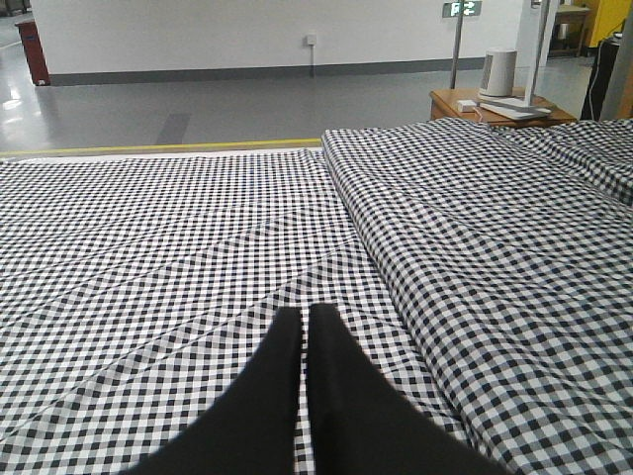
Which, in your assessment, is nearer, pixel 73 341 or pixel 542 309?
pixel 542 309

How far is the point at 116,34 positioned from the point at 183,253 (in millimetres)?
4235

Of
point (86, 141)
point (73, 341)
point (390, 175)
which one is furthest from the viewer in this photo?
point (86, 141)

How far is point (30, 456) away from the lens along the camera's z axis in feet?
1.932

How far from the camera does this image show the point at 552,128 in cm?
151.1

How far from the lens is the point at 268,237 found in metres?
1.046

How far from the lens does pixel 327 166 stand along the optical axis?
53.67 inches

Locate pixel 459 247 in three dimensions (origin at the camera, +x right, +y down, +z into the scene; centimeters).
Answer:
(26.0, 5.2, 83.8)

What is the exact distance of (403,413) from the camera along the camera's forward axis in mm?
73

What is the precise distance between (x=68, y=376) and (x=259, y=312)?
295 mm

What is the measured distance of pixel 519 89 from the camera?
2014 mm

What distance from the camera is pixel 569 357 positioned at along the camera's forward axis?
600 mm

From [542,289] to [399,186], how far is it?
0.431m

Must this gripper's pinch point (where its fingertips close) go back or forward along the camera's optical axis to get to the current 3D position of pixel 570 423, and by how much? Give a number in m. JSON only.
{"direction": "forward", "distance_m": 0.393}

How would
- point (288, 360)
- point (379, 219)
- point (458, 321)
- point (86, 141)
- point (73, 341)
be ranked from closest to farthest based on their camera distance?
point (288, 360) → point (458, 321) → point (73, 341) → point (379, 219) → point (86, 141)

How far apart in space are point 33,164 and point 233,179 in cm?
63.3

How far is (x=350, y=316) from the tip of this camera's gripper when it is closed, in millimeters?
702

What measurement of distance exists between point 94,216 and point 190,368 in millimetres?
601

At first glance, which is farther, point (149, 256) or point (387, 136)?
point (387, 136)

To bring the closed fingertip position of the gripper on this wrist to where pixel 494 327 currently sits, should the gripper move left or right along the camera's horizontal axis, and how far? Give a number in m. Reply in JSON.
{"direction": "right", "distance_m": 0.246}

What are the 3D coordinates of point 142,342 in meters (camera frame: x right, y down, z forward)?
(-0.257, 0.195, 0.761)

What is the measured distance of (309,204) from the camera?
1180 millimetres

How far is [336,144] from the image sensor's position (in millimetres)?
1350

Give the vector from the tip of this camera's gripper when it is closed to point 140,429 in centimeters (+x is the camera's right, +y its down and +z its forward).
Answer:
(-21.2, 23.9, 50.0)

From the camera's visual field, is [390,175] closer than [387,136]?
Yes

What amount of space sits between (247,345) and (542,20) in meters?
1.542

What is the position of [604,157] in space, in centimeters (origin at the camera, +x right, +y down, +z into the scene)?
(73.6, -14.8, 121.9)
